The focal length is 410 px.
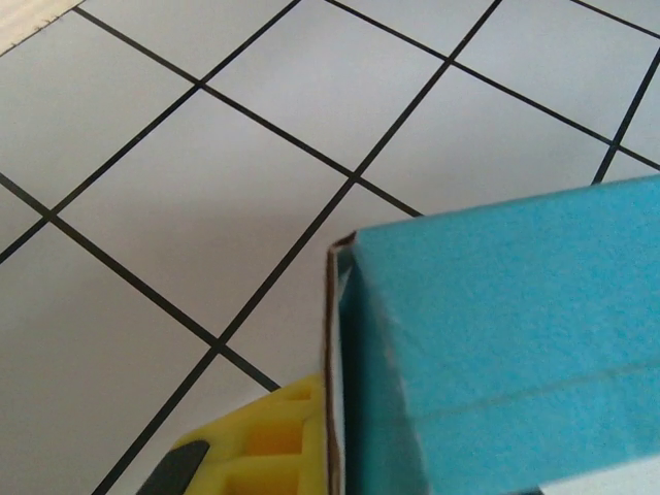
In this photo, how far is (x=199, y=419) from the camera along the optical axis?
0.15m

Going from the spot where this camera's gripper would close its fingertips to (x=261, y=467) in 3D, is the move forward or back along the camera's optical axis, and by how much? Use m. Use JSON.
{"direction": "back", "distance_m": 0.036}

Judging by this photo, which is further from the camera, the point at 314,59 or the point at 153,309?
the point at 314,59

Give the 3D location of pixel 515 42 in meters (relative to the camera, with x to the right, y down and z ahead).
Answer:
(0.112, -0.125, 0.243)

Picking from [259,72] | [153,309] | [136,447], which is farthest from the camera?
[259,72]

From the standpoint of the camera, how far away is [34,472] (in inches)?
5.63

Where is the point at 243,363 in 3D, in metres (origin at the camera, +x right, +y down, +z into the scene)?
(-0.033, 0.045, 0.161)

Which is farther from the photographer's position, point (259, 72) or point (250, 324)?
point (259, 72)

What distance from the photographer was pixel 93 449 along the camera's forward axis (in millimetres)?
147

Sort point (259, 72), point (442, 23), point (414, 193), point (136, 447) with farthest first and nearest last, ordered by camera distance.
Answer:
1. point (442, 23)
2. point (259, 72)
3. point (414, 193)
4. point (136, 447)

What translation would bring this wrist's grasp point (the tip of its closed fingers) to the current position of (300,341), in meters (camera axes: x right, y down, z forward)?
(-0.013, 0.003, 0.072)

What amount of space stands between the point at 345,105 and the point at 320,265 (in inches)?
3.65

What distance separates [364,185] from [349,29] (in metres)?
0.11

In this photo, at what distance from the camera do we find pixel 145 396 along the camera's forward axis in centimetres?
15.5

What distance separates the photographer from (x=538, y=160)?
208mm

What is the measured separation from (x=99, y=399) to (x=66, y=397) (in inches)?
0.49

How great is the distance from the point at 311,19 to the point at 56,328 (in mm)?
213

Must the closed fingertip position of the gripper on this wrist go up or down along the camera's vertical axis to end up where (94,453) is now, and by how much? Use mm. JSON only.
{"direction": "down", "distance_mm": 40}

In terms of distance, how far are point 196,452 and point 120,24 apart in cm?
25.7

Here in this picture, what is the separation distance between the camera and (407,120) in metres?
0.21

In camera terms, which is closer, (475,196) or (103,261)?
(103,261)

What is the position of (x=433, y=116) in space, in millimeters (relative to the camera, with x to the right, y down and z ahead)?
(56, -71, 217)

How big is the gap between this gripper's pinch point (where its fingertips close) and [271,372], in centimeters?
7.2

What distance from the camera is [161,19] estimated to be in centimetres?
23.7

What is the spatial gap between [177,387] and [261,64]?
0.17m

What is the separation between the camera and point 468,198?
19.7 cm

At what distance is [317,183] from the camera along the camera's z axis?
19.7 centimetres
